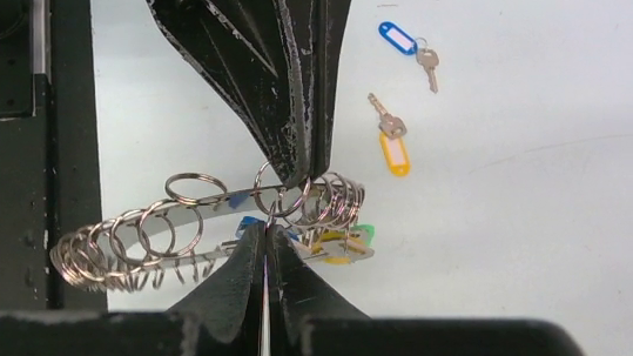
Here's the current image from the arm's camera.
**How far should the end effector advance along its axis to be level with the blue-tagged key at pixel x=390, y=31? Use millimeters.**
around 355 millimeters

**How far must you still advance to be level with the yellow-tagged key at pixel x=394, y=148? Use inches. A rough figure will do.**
around 9 inches

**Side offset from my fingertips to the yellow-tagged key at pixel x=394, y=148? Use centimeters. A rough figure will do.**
right by 12 centimeters

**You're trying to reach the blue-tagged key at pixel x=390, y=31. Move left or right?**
right

